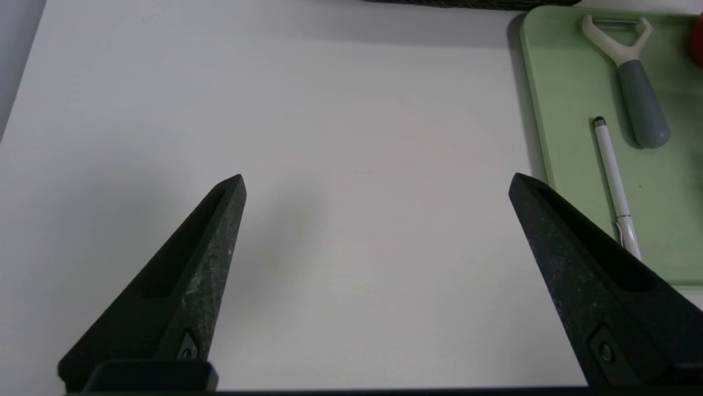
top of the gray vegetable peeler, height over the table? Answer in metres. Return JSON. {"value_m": 0.020}
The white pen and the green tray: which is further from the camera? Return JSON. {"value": "green tray"}
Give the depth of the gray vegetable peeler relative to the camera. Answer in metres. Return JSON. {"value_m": 0.303}
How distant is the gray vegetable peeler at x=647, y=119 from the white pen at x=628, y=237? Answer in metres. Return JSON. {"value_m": 0.108}
